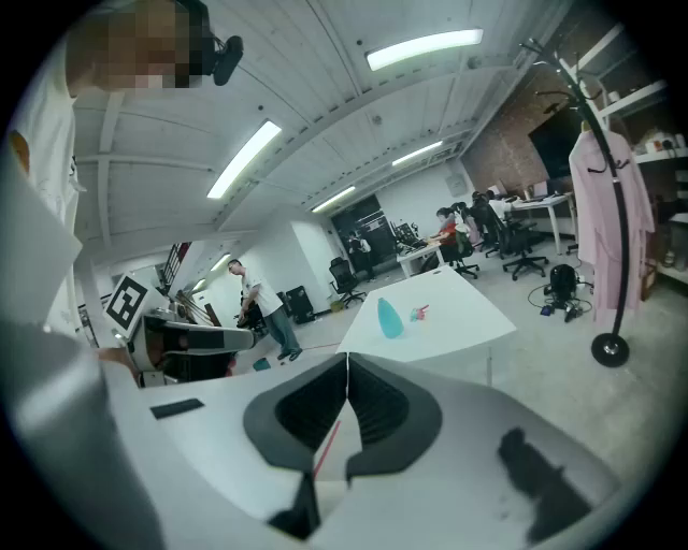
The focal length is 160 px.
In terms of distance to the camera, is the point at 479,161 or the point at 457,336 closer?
the point at 457,336

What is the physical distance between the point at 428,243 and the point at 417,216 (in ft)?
10.81

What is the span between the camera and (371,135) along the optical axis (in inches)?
98.20

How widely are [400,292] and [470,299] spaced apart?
46.5 cm

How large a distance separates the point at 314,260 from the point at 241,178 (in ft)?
8.32

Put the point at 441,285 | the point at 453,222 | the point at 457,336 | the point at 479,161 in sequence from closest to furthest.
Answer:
the point at 457,336 → the point at 441,285 → the point at 453,222 → the point at 479,161

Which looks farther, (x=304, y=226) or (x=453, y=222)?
(x=304, y=226)

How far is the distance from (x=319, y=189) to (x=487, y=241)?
400.7 centimetres

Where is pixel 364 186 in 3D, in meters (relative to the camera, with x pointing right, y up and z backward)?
(0.509, 2.657, -4.413)

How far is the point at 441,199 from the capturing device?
4.53m

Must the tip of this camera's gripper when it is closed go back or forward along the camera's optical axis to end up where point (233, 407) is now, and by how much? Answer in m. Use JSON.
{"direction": "back", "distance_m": 0.061}

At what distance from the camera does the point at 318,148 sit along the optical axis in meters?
2.38

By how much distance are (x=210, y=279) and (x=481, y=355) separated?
6.65 metres

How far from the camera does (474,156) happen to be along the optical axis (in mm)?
3130

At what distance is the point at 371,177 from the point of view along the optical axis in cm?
428.5

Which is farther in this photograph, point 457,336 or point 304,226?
point 304,226

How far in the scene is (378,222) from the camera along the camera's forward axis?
17.183 ft

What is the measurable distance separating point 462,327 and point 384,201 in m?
5.39

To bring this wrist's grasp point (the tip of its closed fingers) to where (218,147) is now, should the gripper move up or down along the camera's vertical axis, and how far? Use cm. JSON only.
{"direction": "up", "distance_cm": 165.2}

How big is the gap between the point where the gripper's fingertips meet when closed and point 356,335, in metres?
0.64

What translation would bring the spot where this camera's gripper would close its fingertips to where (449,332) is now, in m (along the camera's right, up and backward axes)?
(0.330, -0.125, -0.342)

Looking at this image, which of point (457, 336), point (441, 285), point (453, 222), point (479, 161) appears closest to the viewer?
point (457, 336)

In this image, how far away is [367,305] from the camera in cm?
102.3

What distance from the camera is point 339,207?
5467 millimetres

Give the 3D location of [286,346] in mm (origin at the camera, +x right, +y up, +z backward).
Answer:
(-1061, -1220, -2590)

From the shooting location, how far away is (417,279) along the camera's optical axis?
1057 mm

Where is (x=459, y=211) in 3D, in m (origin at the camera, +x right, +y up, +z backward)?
(1.743, 1.018, -2.138)
